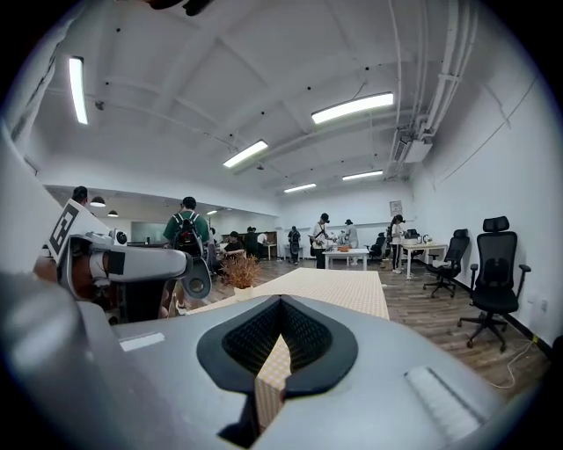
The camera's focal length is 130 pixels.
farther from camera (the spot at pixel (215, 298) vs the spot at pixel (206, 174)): the spot at pixel (206, 174)
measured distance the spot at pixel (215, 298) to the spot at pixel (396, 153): 17.3 feet
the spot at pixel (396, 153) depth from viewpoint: 8.2 feet
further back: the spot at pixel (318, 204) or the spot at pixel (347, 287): the spot at pixel (318, 204)
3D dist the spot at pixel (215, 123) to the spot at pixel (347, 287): 12.0 feet
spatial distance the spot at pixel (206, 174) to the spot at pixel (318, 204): 14.1 feet
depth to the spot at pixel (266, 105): 6.7 feet
